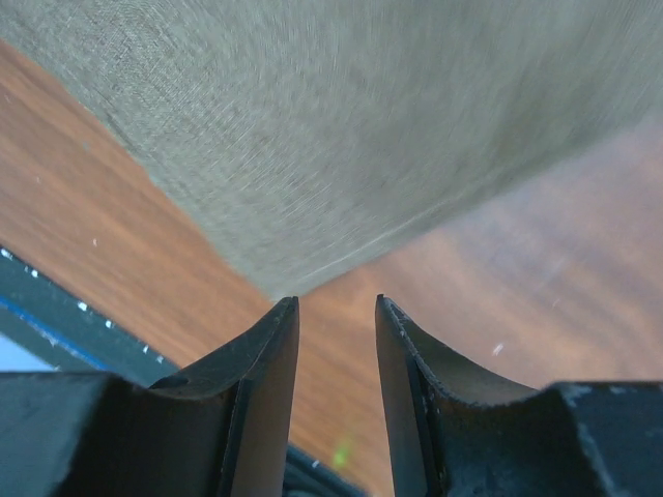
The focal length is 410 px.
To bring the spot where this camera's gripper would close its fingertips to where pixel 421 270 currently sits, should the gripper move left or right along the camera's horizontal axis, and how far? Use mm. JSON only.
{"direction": "right", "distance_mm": 43}

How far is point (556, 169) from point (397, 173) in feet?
0.21

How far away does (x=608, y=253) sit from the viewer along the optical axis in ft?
0.58

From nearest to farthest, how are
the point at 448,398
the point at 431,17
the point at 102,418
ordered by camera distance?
the point at 102,418
the point at 448,398
the point at 431,17

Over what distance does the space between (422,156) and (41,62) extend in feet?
0.63

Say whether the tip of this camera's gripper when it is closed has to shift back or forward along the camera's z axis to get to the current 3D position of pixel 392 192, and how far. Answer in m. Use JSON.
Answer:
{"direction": "forward", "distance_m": 0.038}

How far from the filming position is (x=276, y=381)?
10.0 centimetres

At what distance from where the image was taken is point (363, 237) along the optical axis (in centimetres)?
20.6

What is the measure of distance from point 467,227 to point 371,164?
5.3 centimetres

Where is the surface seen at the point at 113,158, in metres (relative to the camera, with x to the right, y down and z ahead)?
(-0.124, -0.053, 0.222)

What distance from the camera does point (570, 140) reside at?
0.512ft

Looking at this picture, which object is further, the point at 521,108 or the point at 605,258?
the point at 605,258

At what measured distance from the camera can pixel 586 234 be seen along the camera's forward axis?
0.575 ft

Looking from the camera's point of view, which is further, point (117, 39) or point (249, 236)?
point (249, 236)

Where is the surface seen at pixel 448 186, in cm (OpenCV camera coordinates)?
(4.8, -3.0, 17.9)

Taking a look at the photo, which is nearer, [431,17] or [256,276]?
[431,17]

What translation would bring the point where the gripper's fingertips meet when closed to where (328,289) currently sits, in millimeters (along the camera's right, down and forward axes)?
(-5, 2, 84)

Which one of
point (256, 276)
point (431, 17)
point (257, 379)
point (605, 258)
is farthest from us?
point (256, 276)

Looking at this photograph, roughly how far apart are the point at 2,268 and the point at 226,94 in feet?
0.85

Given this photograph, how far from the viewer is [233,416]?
0.205ft

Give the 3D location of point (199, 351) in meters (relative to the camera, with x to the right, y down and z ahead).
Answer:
(-0.105, 0.073, 0.305)

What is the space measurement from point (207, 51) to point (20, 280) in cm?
26.0

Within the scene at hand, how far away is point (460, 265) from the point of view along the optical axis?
0.656ft

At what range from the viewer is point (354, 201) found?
0.20 meters

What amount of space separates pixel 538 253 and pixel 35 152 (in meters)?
0.28

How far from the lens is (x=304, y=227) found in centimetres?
21.2

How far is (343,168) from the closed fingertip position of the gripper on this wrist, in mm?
69
